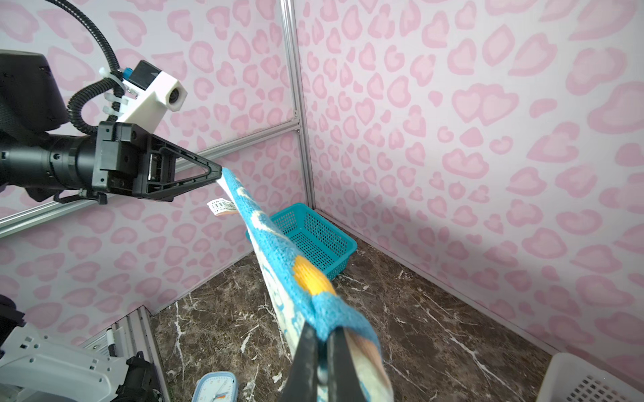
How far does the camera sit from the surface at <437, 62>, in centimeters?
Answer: I'd say 51.3 centimeters.
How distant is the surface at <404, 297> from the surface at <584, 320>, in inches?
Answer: ~15.0 inches
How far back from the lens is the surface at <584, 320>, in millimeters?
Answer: The camera is 495 millimeters from the surface at <584, 320>.
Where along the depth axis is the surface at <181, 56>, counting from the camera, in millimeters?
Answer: It's 608 millimeters away.
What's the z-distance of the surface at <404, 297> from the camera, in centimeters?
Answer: 68.9 centimeters, roughly.
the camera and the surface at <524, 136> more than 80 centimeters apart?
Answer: No.
